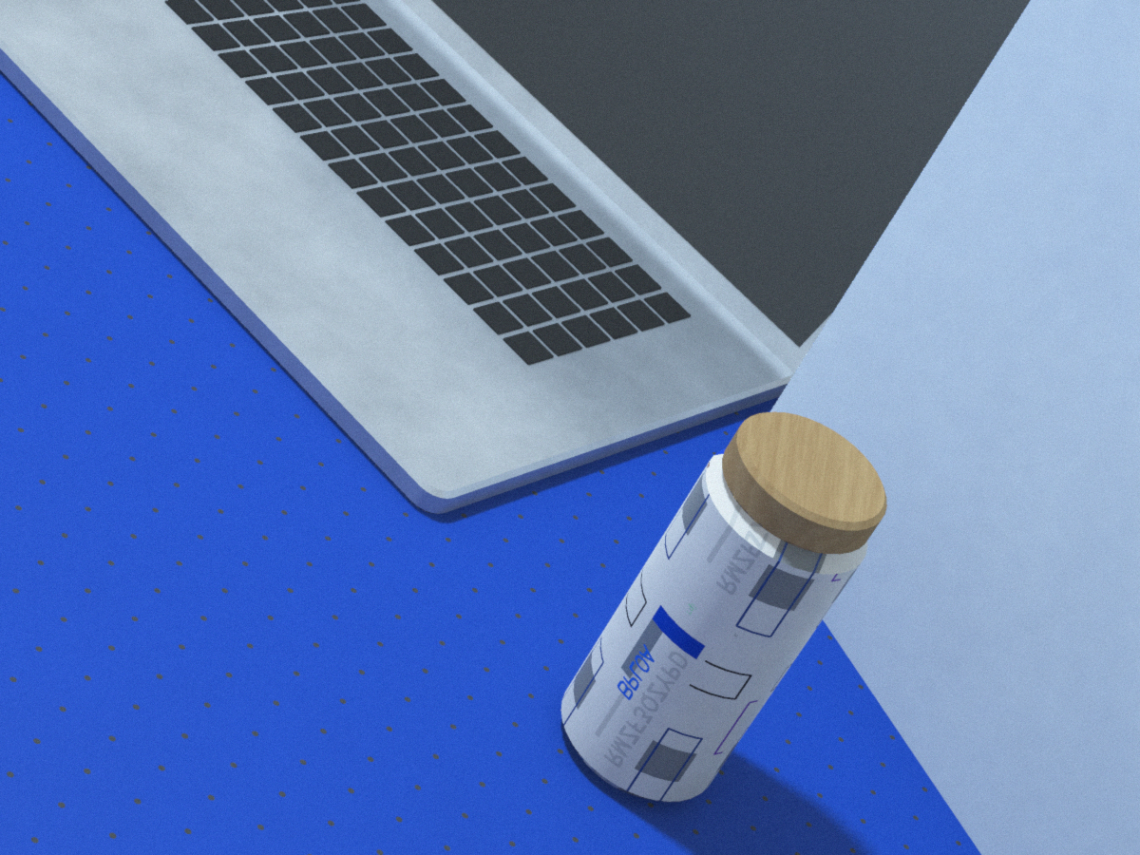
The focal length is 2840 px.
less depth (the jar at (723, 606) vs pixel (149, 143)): the jar at (723, 606)
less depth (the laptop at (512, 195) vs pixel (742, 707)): pixel (742, 707)
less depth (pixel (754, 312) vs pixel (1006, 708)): pixel (1006, 708)
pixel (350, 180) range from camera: 119.8cm
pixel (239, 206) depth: 114.9cm
